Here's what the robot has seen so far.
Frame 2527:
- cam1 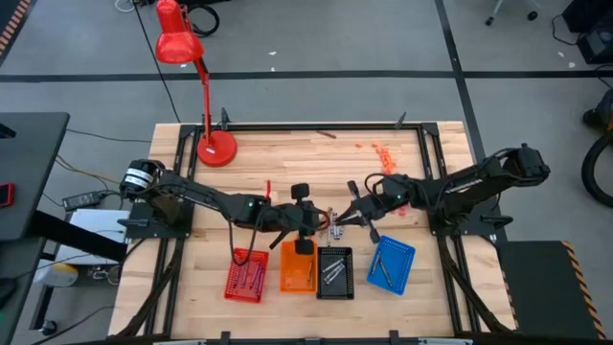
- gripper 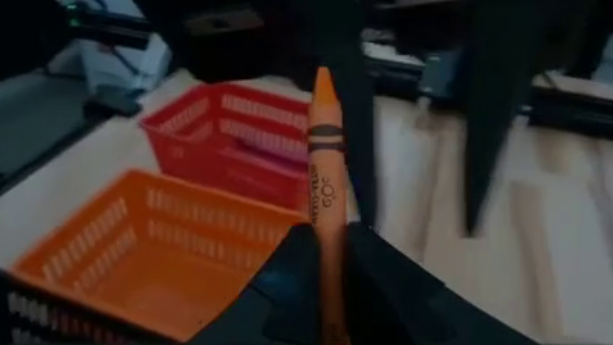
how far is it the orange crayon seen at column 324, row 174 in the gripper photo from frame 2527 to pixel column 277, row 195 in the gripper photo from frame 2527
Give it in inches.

10.5 inches

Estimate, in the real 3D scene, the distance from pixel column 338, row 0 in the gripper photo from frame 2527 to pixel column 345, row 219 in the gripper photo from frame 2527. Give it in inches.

2.8 inches

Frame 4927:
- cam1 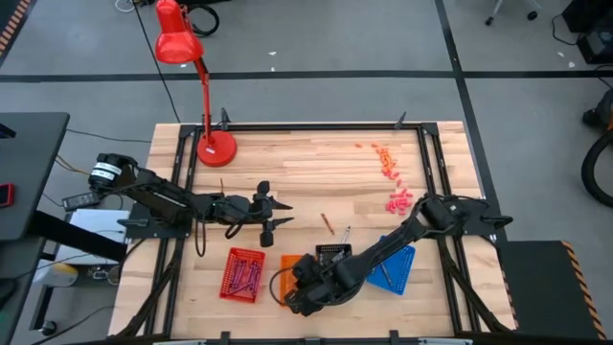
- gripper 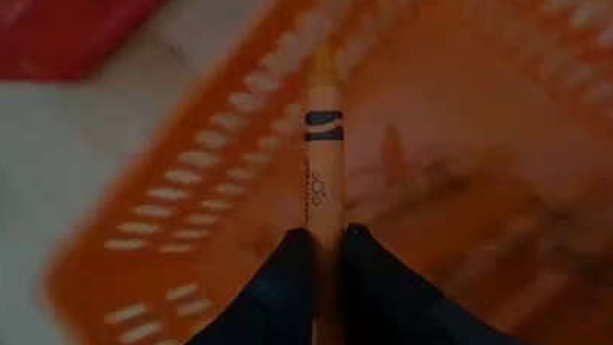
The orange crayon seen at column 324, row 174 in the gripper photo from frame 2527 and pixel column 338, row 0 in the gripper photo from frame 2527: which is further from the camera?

Pixel column 338, row 0 in the gripper photo from frame 2527

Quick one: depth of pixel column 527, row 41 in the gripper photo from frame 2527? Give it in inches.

5.0 inches

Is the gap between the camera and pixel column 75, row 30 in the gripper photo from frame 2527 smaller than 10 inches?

No

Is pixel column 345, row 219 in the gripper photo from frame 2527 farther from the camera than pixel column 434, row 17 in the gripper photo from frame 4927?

No

